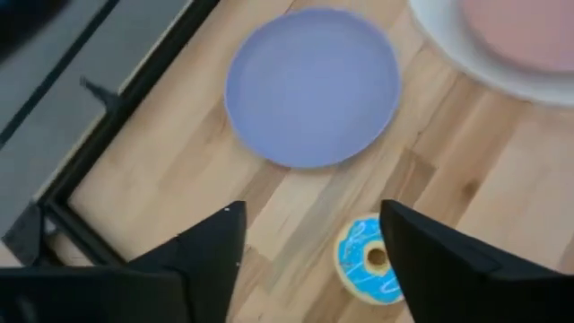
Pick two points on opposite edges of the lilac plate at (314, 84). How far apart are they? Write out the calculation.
Real size: about 19.5 cm
Edge pixels: (226, 110), (397, 67)
Size in pixels = sqrt((397 - 226)^2 + (110 - 67)^2) = 176 px
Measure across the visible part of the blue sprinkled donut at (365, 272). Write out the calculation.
Real size: about 7.7 cm
Edge pixels: (350, 223), (376, 304)
Size in pixels = sqrt((376 - 350)^2 + (304 - 223)^2) = 85 px
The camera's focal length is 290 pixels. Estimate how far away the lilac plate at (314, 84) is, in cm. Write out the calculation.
Distance from the camera = focal length * real size / size in pixels = 290 * 19.5 / 176 = 32.1 cm
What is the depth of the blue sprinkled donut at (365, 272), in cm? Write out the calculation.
Distance from the camera = focal length * real size / size in pixels = 290 * 7.7 / 85 = 26.3 cm
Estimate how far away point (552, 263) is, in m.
0.269
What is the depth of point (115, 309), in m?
0.039
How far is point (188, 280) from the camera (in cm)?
6.0
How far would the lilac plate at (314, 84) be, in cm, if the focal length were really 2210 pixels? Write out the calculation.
Distance from the camera = focal length * real size / size in pixels = 2210 * 19.5 / 176 = 244.9 cm
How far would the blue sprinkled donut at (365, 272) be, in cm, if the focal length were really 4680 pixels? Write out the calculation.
Distance from the camera = focal length * real size / size in pixels = 4680 * 7.7 / 85 = 424.0 cm
